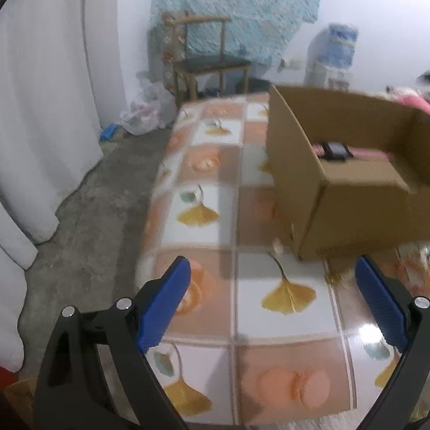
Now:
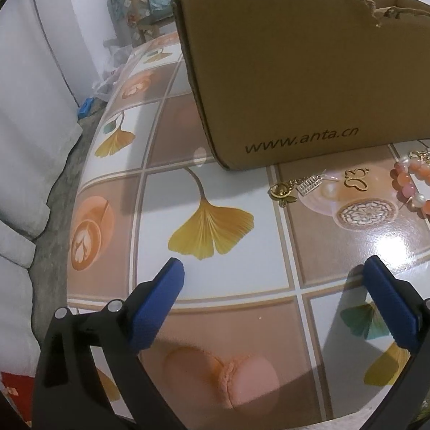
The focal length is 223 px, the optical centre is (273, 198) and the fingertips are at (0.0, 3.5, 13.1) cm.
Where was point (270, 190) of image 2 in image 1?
[325, 276]
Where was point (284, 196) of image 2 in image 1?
[334, 282]
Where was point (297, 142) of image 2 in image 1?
[344, 247]
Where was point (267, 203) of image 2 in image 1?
[323, 284]
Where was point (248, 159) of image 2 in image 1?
[314, 256]
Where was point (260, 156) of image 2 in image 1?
[321, 254]
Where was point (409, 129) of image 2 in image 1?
[410, 236]
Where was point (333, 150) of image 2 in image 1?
[360, 252]
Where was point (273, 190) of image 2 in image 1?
[327, 277]
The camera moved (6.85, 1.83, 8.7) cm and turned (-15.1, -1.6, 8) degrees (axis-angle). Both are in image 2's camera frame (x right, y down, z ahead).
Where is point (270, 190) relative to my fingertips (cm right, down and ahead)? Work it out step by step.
In image 1: (325, 276)
Lens distortion: too large to triangulate
Depth by eye ≈ 14.2 cm
Right of the camera = (x − centre x) × depth ÷ focal length = (270 − 273) × 14.2 ÷ 223 = -0.2 cm
Down from the camera = (y − centre y) × depth ÷ focal length = (190 − 198) × 14.2 ÷ 223 = -0.5 cm
From the fingertips = (right, down, depth) − fingertips = (-0.2, -0.5, 14.2) − (0.0, 3.5, 13.1) = (-0.2, -4.0, 1.1) cm
Between the fingers? no
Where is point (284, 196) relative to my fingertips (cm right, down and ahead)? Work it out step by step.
In image 1: (334, 282)
Lens distortion: too large to triangulate
Depth by eye ≈ 13.9 cm
Right of the camera = (x − centre x) × depth ÷ focal length = (284 − 273) × 13.9 ÷ 223 = 0.7 cm
Down from the camera = (y − centre y) × depth ÷ focal length = (196 − 198) × 13.9 ÷ 223 = -0.1 cm
From the fingertips = (right, down, depth) − fingertips = (0.7, -0.1, 13.9) − (0.0, 3.5, 13.1) = (0.7, -3.6, 0.8) cm
Between the fingers? no
